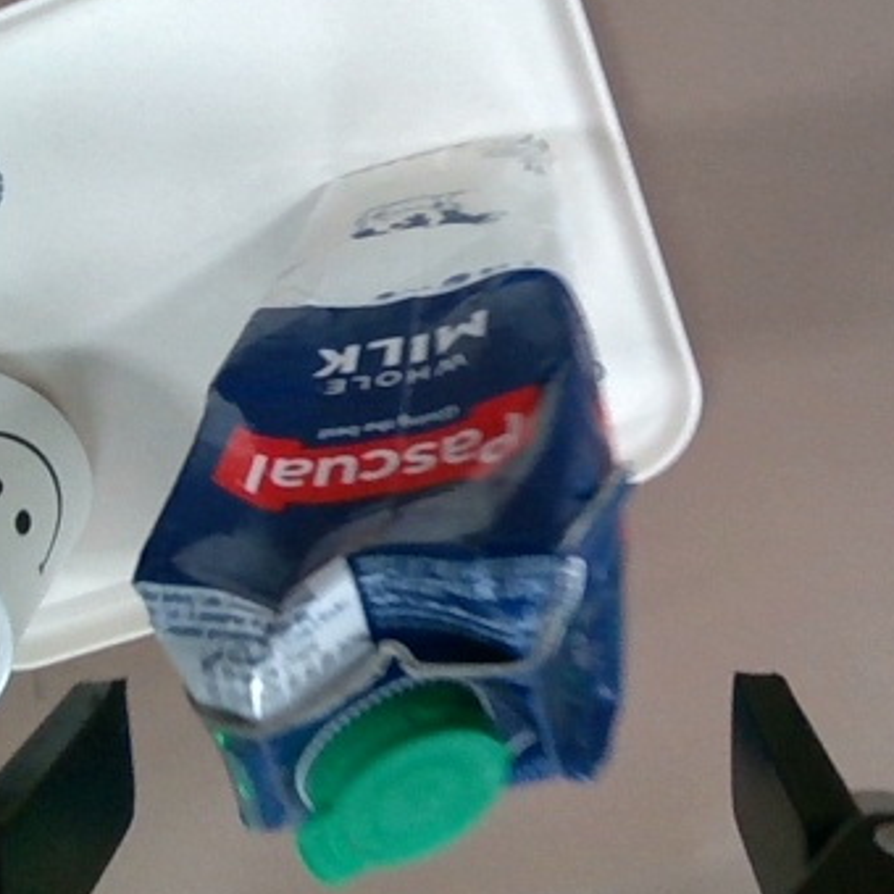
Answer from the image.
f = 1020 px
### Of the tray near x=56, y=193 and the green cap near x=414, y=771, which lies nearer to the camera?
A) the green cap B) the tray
A

